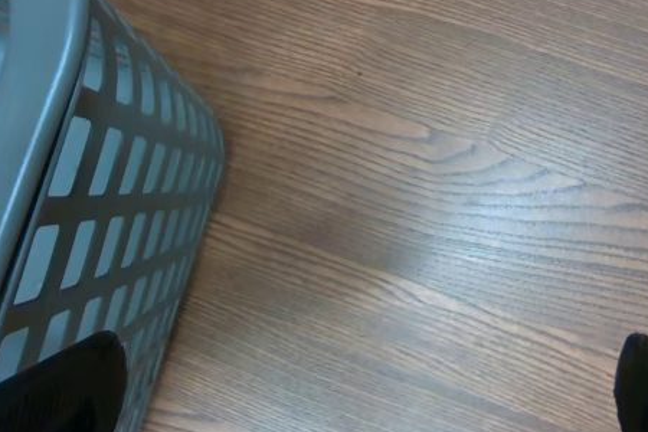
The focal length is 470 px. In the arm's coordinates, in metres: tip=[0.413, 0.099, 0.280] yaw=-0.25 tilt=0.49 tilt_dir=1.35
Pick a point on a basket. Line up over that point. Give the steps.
Basket: at (77, 180)
Spot straight below the gripper: (369, 249)
Gap right in the picture ≈ -0.103 m
Gap up in the picture ≈ 0.040 m
Picture right, in the arm's axes = (cos(yaw), sin(yaw)) = (cos(-0.25), sin(-0.25)) = (0.969, -0.247)
Picture up, in the arm's axes = (-sin(yaw), cos(yaw)) = (0.247, 0.969)
Move = gap right * picture right + gap up * picture up = -0.103 * (0.969, -0.247) + 0.040 * (0.247, 0.969) = (-0.090, 0.064) m
Goal = tip + move = (0.413, 0.099) + (-0.090, 0.064) = (0.323, 0.163) m
Distance to move = sqrt((-0.090)^2 + 0.064^2) = 0.110 m
Lined up already (within 0.02 m)? 0.110 >= 0.02, so no
